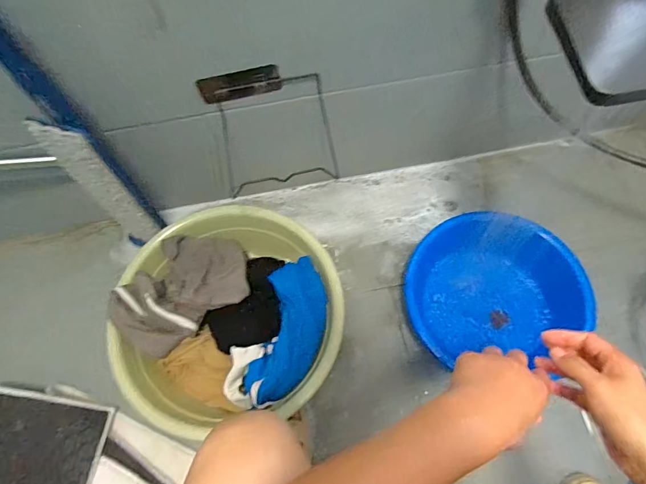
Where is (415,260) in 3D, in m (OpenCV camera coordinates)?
(0.185, 0.037, 0.786)

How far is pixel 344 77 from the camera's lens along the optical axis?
65.1cm

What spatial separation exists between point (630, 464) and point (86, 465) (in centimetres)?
79.5

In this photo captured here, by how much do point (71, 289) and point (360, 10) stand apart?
841 millimetres

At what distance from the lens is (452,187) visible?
0.936 meters

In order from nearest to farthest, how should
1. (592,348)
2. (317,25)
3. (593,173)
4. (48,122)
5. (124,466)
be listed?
(592,348), (48,122), (317,25), (124,466), (593,173)

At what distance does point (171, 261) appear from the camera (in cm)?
70.2

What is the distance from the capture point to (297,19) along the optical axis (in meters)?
0.597

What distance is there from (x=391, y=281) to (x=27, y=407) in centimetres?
71.2

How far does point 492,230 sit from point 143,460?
786 mm

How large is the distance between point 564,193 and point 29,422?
3.871 ft

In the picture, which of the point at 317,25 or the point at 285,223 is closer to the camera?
the point at 317,25

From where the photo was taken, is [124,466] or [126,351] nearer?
[126,351]

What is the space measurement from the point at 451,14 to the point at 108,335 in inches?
28.55

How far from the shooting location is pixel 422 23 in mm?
588

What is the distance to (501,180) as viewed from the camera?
36.18 inches

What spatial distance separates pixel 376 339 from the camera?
80.4cm

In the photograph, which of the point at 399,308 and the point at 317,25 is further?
the point at 399,308

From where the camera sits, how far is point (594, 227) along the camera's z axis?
91.6 centimetres

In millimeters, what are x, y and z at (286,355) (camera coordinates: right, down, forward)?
(-61, 192, 665)

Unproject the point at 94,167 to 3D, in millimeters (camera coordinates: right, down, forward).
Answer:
(-332, -109, 575)

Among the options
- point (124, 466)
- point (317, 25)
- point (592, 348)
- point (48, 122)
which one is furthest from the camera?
point (124, 466)

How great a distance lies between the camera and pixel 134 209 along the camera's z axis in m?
0.701
